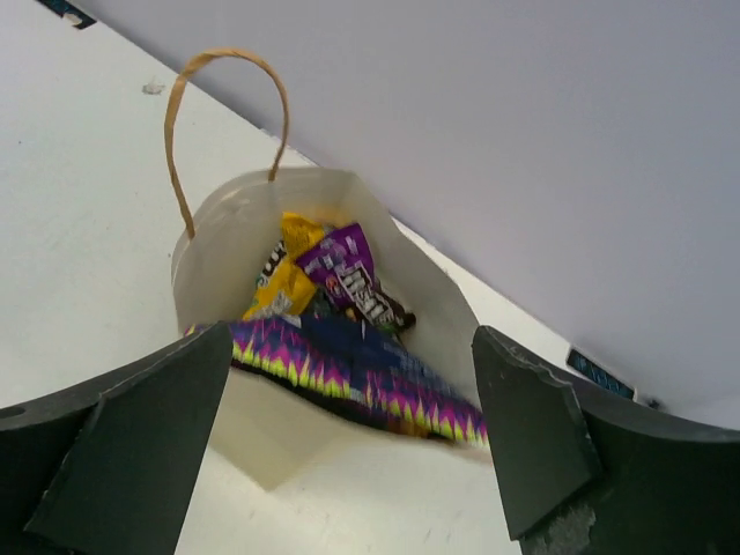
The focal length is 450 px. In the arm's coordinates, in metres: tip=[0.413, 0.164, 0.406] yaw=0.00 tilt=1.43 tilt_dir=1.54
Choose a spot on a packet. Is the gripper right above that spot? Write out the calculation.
Packet: at (283, 291)
Where the gripper would land: (274, 482)
Offset right in the image ≈ -0.018 m
Offset up in the image ≈ 0.132 m
Image right, in the arm's axes = (cos(yaw), sin(yaw)) = (cos(0.00), sin(0.00)) = (1.000, 0.000)
Image up, in the arm's axes = (-sin(yaw), cos(yaw)) = (0.000, 1.000)
Move = offset right × image right + offset up × image up = -0.018 × (1.000, 0.000) + 0.132 × (0.000, 1.000) = (-0.018, 0.132) m
New position = tip + move = (0.413, 0.164) + (-0.018, 0.132) = (0.395, 0.296) m
Length of the move = √((-0.018)² + 0.132²) = 0.133 m
Lined up (within 0.02 m)? 0.133 ≥ 0.02, so no
